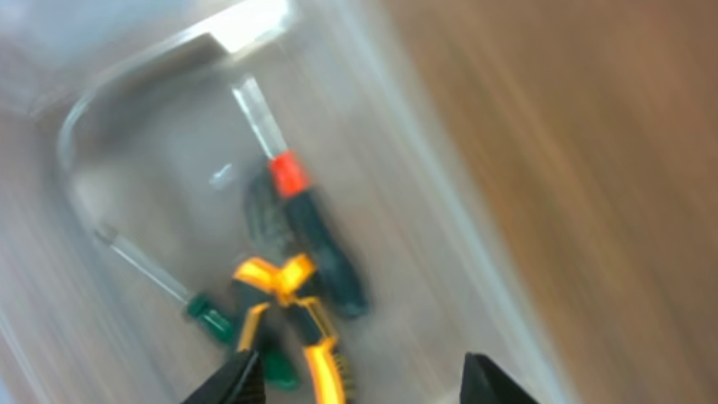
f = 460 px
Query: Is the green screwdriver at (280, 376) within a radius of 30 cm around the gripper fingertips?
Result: Yep.
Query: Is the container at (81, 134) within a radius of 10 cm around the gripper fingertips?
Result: Nope.
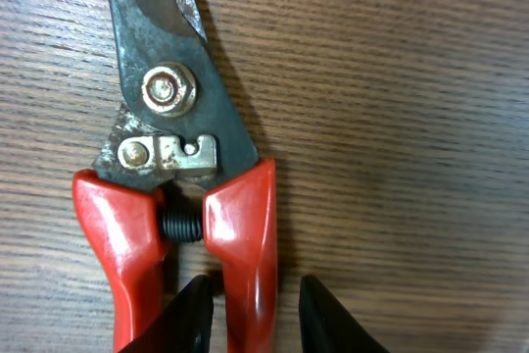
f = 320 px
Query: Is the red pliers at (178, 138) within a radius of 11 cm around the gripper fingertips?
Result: Yep.
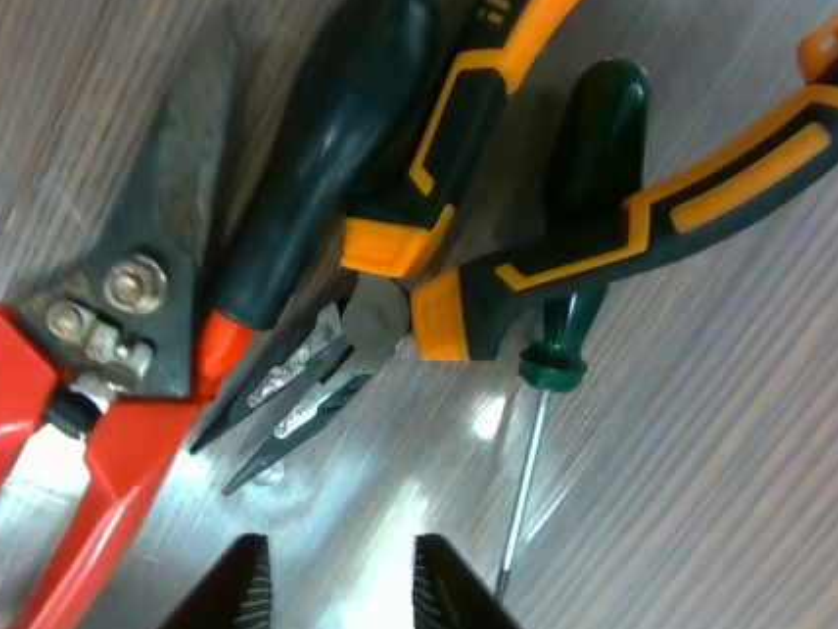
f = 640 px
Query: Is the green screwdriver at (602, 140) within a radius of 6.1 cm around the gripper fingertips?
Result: Nope.
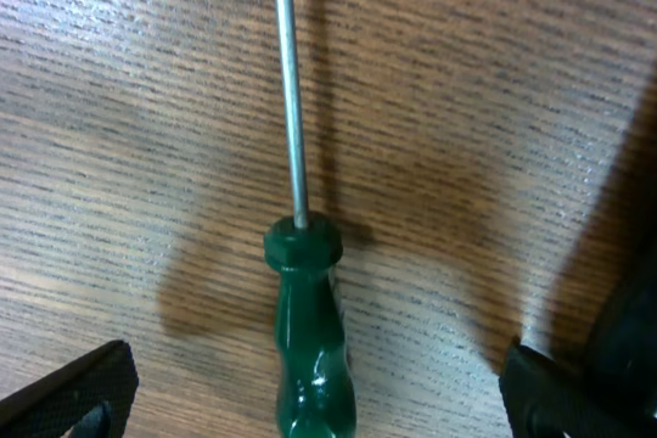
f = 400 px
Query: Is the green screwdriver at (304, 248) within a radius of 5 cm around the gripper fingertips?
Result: Yep.
